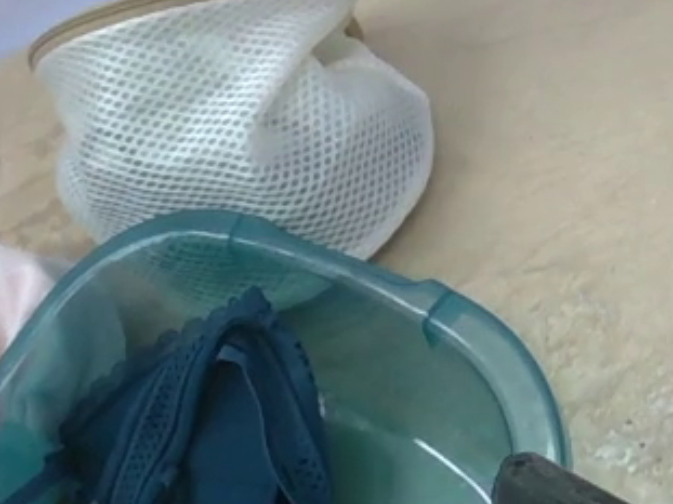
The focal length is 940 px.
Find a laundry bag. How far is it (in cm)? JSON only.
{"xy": [236, 107], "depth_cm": 37.6}
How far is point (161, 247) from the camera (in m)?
0.40
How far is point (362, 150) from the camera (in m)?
0.40
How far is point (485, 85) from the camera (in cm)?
45.4
